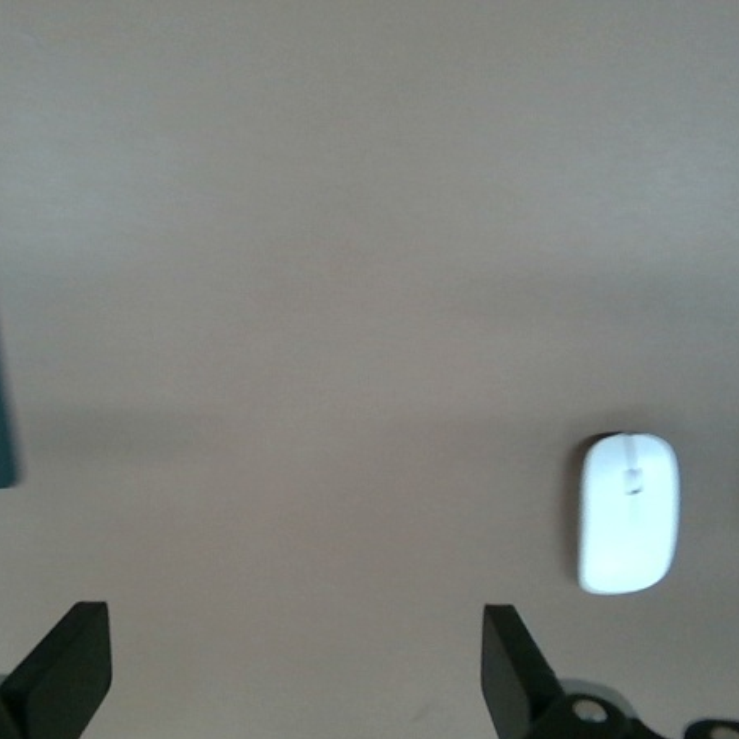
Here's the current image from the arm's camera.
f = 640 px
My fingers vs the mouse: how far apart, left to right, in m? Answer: Laterally, the mouse lies away from the gripper tips by 0.192 m right.
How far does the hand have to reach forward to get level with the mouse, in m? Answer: Counting only the direction the gripper points, the mouse is ahead of the jaw tips by 0.227 m.
